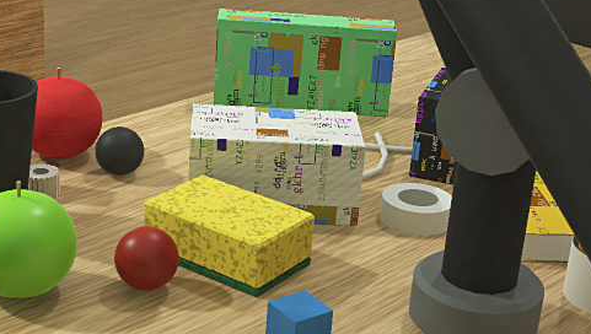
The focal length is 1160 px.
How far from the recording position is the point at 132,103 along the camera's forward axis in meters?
2.893

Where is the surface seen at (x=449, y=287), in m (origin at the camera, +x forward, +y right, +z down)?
(0.733, 0.097, 0.077)

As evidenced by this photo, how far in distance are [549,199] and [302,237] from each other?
22.0 cm

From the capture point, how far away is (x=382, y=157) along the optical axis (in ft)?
3.298

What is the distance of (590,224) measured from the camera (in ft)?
1.900

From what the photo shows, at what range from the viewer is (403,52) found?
1.320m

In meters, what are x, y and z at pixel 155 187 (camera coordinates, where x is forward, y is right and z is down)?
(0.926, -0.112, 0.016)

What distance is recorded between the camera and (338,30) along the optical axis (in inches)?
42.61

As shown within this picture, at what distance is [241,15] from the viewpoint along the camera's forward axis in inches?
43.00

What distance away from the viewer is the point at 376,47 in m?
1.089

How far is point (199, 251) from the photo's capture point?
790 mm

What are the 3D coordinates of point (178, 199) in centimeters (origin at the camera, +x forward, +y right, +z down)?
(81.3, -8.2, 2.3)

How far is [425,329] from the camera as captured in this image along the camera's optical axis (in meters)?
0.738

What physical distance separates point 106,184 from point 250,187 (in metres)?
0.129
